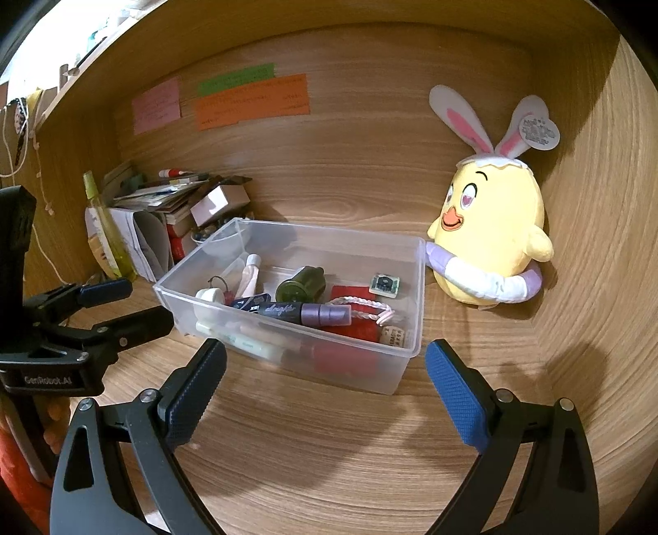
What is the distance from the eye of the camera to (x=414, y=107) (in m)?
0.270

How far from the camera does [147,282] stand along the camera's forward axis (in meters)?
0.367

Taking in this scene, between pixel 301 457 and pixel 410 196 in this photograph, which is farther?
pixel 410 196

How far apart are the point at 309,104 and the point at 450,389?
36.5cm

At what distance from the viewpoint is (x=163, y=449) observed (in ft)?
0.145

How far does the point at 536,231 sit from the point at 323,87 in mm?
312

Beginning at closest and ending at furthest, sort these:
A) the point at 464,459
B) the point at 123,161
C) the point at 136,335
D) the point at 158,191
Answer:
the point at 136,335, the point at 464,459, the point at 158,191, the point at 123,161

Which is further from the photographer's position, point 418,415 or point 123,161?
point 123,161

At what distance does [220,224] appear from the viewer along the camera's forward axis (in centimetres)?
37.4

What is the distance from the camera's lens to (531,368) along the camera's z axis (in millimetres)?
191

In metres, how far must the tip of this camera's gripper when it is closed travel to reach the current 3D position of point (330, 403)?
0.106

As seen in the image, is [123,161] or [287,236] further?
[123,161]

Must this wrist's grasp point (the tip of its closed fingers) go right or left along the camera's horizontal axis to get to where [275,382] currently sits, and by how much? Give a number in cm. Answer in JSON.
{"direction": "left", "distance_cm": 4.7}

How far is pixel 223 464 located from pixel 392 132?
41.8cm

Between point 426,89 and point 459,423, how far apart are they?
0.359 m

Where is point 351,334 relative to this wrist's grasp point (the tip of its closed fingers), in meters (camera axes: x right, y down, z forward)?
(0.025, 0.019, 0.100)

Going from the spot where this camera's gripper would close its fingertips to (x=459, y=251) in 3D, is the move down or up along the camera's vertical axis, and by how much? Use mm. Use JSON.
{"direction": "up", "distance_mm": 59}

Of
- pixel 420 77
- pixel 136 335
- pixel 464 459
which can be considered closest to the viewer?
pixel 136 335

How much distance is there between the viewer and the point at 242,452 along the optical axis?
16.4 cm

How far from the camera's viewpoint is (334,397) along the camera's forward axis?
0.207 metres

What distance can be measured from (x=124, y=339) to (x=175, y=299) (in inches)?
5.09

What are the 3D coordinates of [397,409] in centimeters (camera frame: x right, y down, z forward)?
(6.4, 11.7, 19.1)

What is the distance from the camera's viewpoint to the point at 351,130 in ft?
1.027

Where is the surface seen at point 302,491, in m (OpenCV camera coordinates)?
(-0.016, 0.162, 0.137)

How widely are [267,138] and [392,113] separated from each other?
0.188 metres

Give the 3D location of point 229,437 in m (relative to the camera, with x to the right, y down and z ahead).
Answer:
(-0.081, 0.140, 0.174)

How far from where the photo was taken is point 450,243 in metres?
0.243
